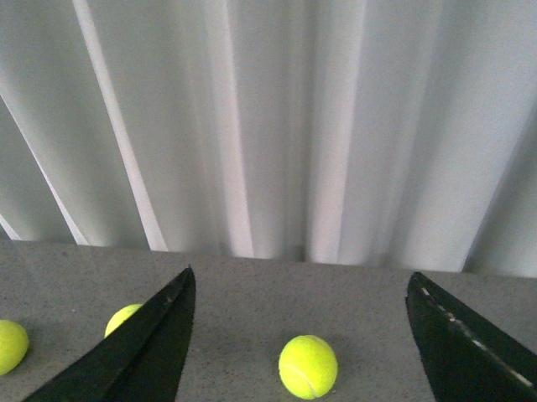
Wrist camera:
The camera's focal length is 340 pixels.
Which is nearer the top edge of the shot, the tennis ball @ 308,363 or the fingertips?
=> the fingertips
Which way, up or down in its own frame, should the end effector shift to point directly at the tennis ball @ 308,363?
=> down
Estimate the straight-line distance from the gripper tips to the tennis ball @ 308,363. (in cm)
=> approx. 31.1 centimeters
